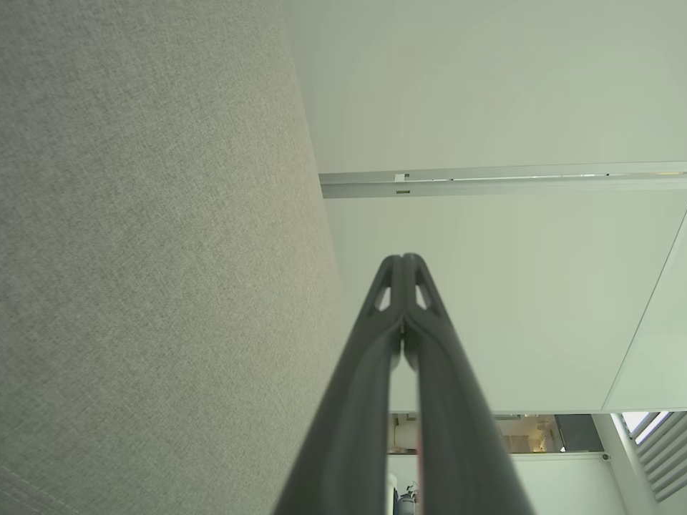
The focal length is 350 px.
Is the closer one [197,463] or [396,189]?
[197,463]

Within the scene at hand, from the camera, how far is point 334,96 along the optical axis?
77.0 centimetres

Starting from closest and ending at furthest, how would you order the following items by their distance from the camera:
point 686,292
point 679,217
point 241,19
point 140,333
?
point 140,333 → point 241,19 → point 679,217 → point 686,292

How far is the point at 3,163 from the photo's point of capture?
15.0cm

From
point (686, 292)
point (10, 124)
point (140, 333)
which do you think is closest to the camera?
point (10, 124)

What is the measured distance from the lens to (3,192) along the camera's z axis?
15.1cm

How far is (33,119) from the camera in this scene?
157 mm

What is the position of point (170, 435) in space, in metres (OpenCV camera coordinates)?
(-0.115, 0.119, 0.250)

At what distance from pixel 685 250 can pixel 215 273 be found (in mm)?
1179

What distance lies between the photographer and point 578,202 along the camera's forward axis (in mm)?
816

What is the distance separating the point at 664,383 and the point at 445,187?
119.0cm

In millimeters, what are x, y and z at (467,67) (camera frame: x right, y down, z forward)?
(257, -393, 681)

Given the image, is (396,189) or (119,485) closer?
(119,485)

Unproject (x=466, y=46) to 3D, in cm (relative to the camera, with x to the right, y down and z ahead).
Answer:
(24.7, -42.4, 65.7)

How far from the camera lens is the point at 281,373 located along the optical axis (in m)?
0.39

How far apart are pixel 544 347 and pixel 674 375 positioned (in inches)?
21.07

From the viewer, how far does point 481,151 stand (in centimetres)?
78.2

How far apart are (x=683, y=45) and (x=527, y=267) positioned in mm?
608

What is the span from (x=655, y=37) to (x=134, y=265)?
0.91 meters

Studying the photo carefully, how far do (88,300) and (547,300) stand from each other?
113.7 centimetres

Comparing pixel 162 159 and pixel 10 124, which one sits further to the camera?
pixel 162 159

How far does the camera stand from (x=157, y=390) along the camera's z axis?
0.23 m

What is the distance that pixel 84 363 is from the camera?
7.52 inches
